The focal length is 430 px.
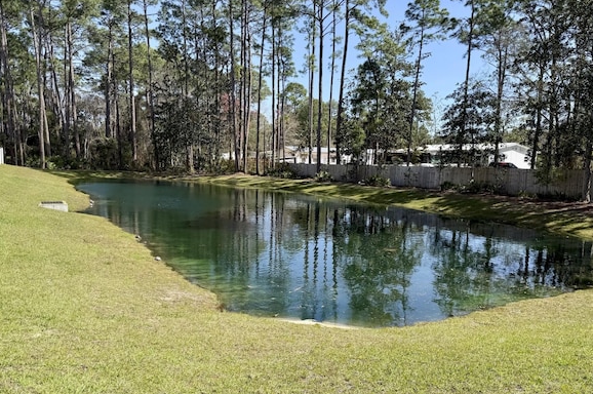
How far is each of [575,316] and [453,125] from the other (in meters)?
24.5

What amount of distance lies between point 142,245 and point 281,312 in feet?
22.9

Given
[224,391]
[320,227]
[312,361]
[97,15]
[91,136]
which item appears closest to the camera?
[224,391]

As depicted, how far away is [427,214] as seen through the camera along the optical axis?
85.9 ft

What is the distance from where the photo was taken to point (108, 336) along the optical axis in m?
5.88

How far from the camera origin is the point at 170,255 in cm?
1375

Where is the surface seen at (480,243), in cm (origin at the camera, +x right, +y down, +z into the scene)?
(769, 195, 1792)

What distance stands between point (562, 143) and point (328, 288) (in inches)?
747

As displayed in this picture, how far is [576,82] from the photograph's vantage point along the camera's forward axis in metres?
22.1

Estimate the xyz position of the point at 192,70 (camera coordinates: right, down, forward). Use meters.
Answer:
(-12.00, -14.62, 50.42)

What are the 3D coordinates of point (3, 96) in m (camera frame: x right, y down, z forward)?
(-34.89, -11.91, 52.53)

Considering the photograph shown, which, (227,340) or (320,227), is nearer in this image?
(227,340)

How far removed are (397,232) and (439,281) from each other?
7.67m

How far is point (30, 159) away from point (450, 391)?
163 ft

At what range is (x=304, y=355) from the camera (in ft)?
18.9

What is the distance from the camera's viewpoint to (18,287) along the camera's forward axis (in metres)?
7.22

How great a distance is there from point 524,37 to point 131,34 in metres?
38.3

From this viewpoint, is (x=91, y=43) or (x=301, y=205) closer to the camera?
(x=301, y=205)

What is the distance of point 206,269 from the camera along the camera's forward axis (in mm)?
12523

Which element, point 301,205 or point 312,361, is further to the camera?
point 301,205

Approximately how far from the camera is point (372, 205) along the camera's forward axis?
98.0ft

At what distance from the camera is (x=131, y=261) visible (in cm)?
1163

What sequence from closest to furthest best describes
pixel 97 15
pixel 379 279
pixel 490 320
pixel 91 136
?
pixel 490 320
pixel 379 279
pixel 97 15
pixel 91 136
